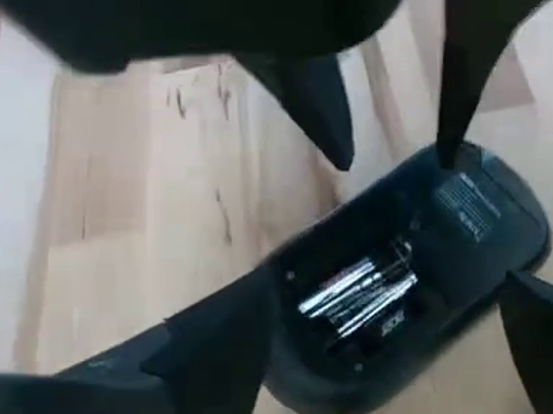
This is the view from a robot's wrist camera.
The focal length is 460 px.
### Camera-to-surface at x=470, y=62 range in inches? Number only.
4.2

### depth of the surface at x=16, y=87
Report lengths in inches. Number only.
10.6

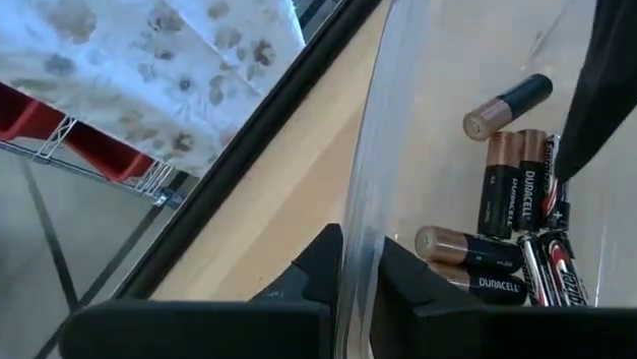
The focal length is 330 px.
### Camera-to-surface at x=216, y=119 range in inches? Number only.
49.8

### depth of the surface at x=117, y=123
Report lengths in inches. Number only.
41.5

